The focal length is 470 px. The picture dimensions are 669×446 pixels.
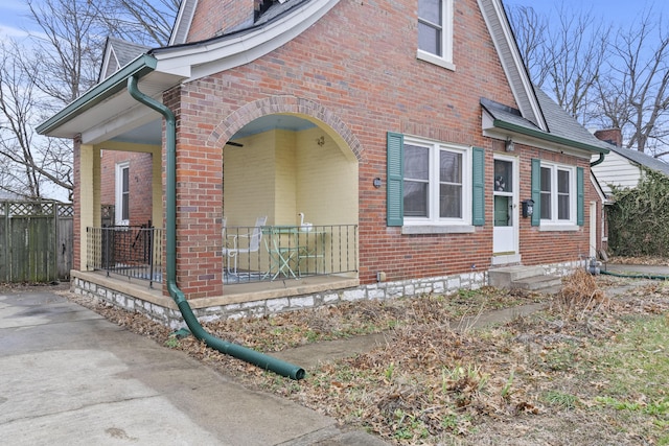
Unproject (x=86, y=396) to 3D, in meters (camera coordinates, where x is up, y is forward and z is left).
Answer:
(-1.37, 3.75, 1.96)

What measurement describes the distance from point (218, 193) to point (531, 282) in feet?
20.7

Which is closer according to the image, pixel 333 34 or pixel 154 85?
pixel 154 85

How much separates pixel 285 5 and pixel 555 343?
5.88 m

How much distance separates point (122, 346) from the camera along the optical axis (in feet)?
17.1

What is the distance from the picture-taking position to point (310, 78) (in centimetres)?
660

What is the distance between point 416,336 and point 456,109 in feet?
16.8

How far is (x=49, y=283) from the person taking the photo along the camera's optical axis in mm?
10047

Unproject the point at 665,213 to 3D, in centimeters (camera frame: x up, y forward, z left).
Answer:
(32, 1600, -1116)

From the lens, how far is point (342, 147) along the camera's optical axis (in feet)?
23.1

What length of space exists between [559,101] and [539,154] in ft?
58.1

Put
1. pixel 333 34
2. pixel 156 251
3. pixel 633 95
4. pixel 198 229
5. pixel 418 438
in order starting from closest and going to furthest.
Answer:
pixel 418 438 → pixel 198 229 → pixel 333 34 → pixel 156 251 → pixel 633 95

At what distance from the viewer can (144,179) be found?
11.2 meters

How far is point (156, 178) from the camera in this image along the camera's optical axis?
10703 millimetres

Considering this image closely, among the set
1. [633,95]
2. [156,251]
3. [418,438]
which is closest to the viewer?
[418,438]

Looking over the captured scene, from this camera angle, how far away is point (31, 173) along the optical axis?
1558 cm

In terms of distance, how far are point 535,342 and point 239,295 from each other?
3454 millimetres

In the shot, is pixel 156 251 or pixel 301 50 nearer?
pixel 301 50

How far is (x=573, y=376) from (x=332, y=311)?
3.16 m

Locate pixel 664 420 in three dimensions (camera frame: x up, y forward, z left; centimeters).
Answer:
(-134, 322, -224)

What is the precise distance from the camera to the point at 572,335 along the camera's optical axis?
17.9ft

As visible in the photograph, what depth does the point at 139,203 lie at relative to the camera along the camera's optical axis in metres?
11.4

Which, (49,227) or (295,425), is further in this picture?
(49,227)
